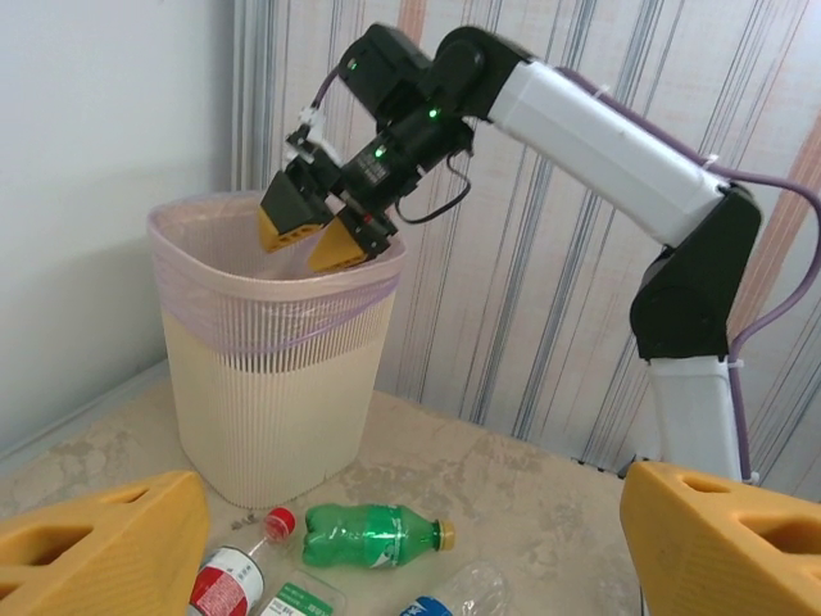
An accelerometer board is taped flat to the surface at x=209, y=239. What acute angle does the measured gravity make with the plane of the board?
5 deg
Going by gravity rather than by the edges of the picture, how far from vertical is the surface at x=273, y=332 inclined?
8 deg
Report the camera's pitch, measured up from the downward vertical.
65 deg
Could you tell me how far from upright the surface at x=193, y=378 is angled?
5 deg
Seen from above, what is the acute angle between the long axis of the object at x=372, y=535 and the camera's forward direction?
82 deg
